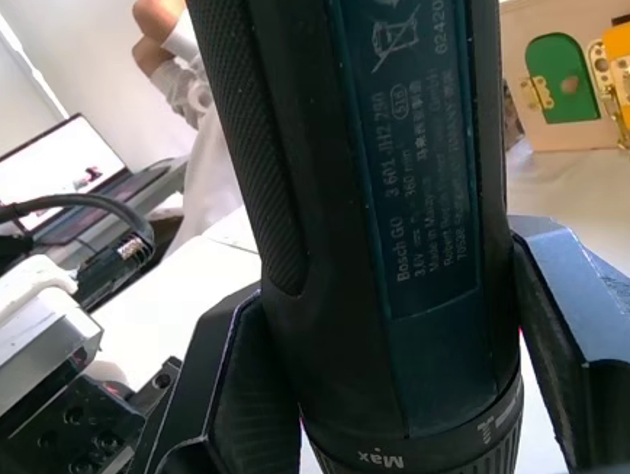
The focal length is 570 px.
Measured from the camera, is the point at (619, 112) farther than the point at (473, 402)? Yep.
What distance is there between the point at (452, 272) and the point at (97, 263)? About 6 in, straight-line.
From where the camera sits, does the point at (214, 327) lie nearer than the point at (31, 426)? Yep.
